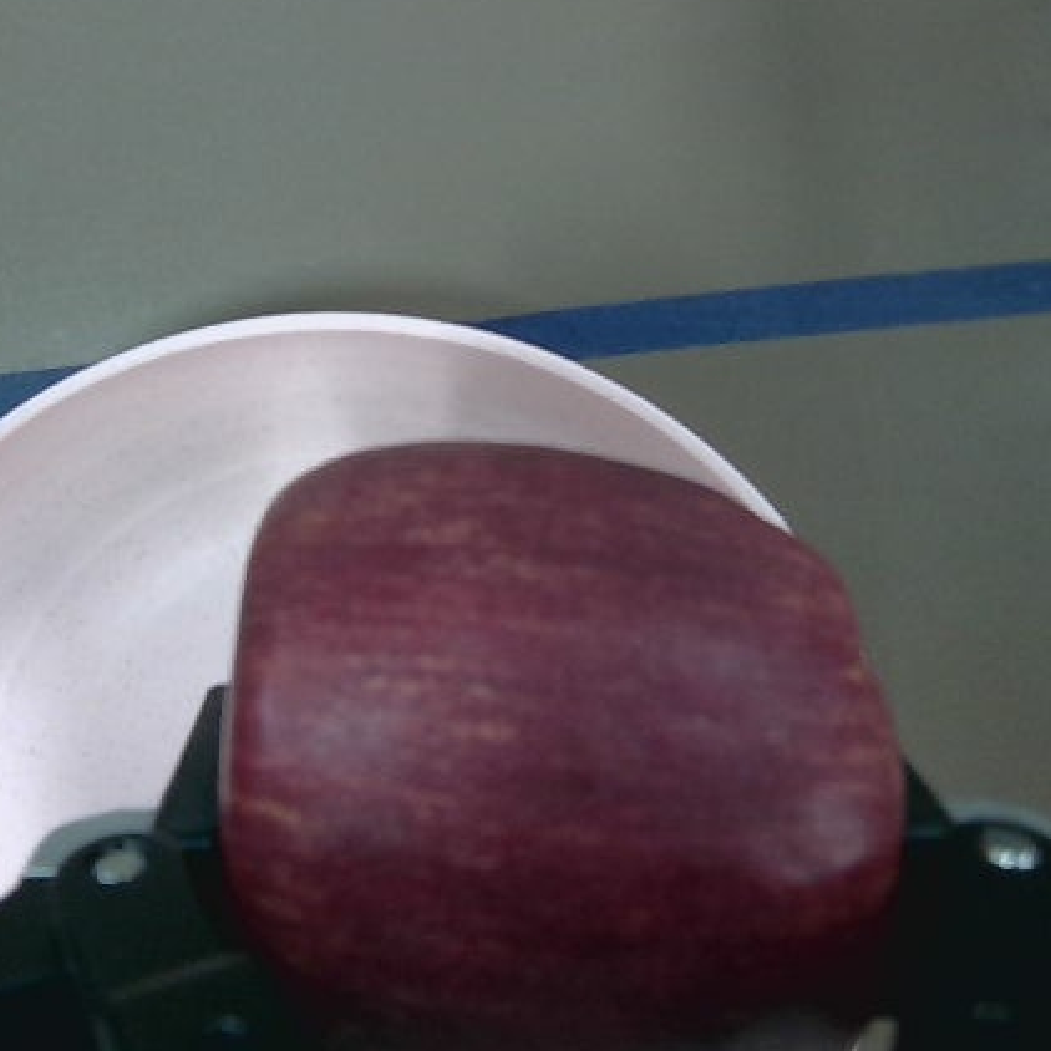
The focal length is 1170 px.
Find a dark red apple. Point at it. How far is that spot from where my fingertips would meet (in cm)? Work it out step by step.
Where the fingertips would meet: pixel (525, 738), depth ≈ 15.9 cm
Dark red apple: pixel (561, 765), depth ≈ 10.9 cm
Forward = object depth - fingertip depth = 10.9 - 15.9 = -5.0 cm
Right of the fingertips ≈ 0.0 cm
Down from the fingertips ≈ -1.0 cm
Straight-line distance = √(forward² + right² + down²) = √((-5.0)² + 0.0² + (-1.0)²) = 5.1 cm
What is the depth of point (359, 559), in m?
0.118
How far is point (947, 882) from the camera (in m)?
0.104
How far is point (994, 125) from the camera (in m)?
0.216
